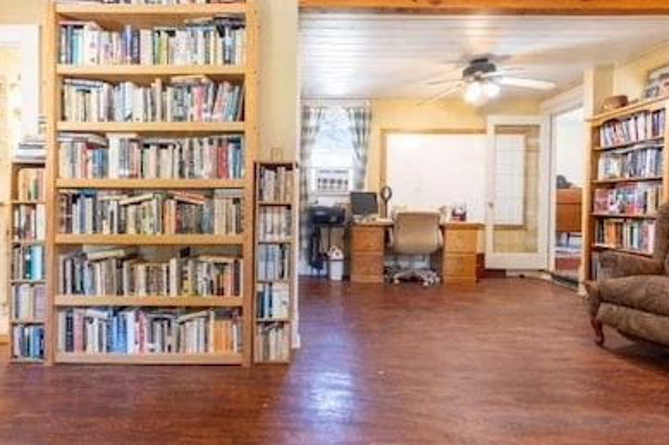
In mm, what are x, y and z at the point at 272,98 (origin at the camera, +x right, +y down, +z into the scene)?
(-396, -775, 3120)

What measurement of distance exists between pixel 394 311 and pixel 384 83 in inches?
106

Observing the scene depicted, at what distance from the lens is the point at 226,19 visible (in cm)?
277

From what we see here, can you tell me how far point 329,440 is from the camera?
202 cm

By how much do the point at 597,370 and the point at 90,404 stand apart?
2.70 m

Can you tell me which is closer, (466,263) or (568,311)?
(568,311)

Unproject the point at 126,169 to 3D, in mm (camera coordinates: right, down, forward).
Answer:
(-1201, -307, 2808)

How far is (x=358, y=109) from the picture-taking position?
653cm

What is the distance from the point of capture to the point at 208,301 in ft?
9.28

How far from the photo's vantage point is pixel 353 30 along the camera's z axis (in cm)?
391

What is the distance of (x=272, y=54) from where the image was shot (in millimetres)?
3084

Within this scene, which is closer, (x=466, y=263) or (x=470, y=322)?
(x=470, y=322)

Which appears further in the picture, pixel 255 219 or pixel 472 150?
pixel 472 150

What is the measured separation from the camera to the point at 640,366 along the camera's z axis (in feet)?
10.1

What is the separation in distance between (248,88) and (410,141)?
420 cm

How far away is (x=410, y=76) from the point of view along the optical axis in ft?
18.0

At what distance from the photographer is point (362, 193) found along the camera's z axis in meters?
6.29

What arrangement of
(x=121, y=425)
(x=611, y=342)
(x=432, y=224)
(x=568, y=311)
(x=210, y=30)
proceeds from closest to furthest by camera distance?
(x=121, y=425) → (x=210, y=30) → (x=611, y=342) → (x=568, y=311) → (x=432, y=224)

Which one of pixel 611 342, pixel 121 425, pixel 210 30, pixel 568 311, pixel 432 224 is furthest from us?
pixel 432 224

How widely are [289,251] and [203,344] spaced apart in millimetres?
727

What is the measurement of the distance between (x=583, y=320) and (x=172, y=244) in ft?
10.8

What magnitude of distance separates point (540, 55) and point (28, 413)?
15.9ft

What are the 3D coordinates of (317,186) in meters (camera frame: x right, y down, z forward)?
(-0.25, -0.47, 6.59)
